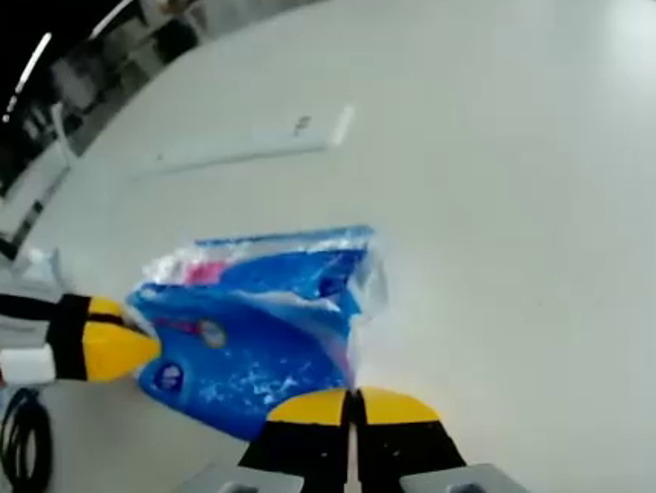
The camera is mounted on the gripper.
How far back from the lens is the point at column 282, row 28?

Close to 54.1 cm.

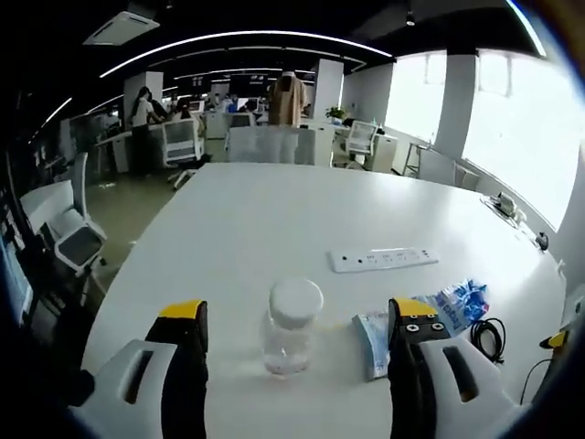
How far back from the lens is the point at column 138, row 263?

Close to 29.0 cm.

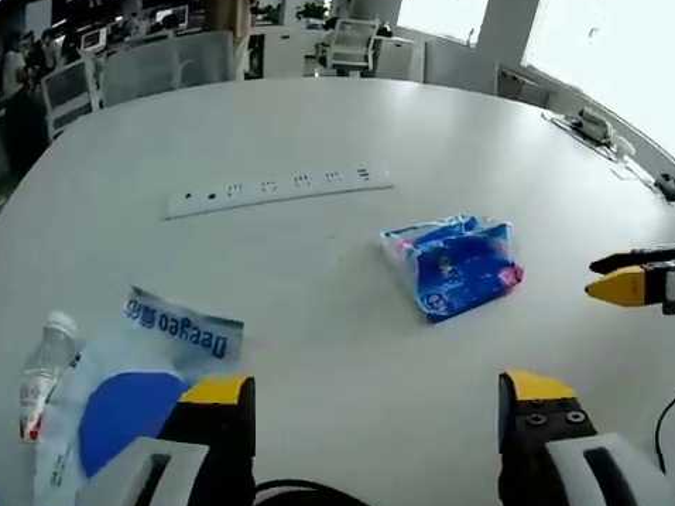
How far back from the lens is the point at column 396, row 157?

Close to 43.7 cm.

